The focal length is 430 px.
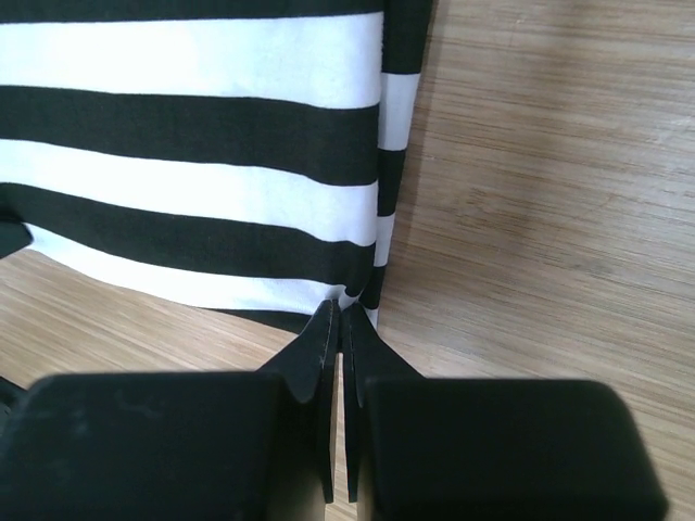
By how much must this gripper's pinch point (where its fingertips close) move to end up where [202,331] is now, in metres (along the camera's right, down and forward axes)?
(-0.067, 0.016, 0.053)

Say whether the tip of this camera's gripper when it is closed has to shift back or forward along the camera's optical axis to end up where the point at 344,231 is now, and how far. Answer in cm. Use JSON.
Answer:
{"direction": "back", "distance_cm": 2.6}

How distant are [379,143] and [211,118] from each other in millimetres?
52

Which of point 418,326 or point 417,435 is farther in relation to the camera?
point 418,326

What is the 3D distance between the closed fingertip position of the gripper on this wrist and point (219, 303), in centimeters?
4.9

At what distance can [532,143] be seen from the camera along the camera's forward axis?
0.104 meters

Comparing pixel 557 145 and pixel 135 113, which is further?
pixel 135 113

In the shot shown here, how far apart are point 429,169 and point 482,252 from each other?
28 millimetres

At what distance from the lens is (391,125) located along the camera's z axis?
111 mm

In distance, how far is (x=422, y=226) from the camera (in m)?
0.127

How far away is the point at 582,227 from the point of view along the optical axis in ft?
0.354

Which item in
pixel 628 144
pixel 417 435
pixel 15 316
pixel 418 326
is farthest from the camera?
pixel 15 316

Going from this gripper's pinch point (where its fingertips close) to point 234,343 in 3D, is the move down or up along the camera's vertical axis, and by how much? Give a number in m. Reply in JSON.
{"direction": "down", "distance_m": 0.021}

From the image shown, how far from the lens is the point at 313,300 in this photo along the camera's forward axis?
14.7 centimetres

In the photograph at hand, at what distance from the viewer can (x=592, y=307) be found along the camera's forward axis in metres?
0.117

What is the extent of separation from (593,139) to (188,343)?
0.632 feet

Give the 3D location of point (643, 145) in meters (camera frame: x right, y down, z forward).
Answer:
(0.066, -0.026, 0.094)

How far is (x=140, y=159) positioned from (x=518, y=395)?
0.147m

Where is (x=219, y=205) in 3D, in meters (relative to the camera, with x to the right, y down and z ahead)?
(-0.043, -0.018, 0.142)

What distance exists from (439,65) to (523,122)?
2.5 cm

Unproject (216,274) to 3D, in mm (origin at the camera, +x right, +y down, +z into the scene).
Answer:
(-49, 5, 156)

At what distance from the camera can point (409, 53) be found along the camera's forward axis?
4.01 inches

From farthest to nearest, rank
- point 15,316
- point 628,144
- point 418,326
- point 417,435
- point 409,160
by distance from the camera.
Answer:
point 15,316 → point 418,326 → point 409,160 → point 628,144 → point 417,435

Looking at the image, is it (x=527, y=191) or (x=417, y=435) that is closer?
(x=417, y=435)

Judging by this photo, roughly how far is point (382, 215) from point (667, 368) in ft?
0.294

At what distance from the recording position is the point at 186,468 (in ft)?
0.099

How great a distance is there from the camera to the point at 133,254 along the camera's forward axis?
0.553 feet
